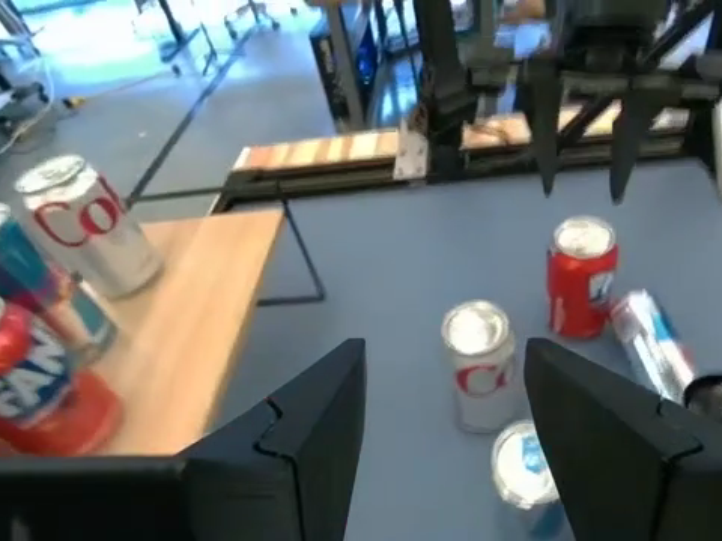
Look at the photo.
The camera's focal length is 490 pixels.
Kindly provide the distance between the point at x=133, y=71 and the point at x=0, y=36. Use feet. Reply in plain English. The straight-line distance between the point at x=133, y=71 and the point at x=0, y=36 is 4.4 feet.
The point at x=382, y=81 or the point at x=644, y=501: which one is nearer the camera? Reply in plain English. Comparing how far the point at x=382, y=81 and the point at x=644, y=501 are from the camera, the nearer is the point at x=644, y=501.
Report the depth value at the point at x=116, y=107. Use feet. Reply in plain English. Measured from the camera, the point at x=116, y=107 is 12.0 feet away.
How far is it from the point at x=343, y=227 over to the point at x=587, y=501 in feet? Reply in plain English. The straight-line distance between the point at x=343, y=227 and the point at x=587, y=501 is 2.2 feet.
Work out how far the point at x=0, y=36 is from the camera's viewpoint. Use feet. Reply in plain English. The camera sees the point at x=0, y=36 at a depth of 14.5 feet.
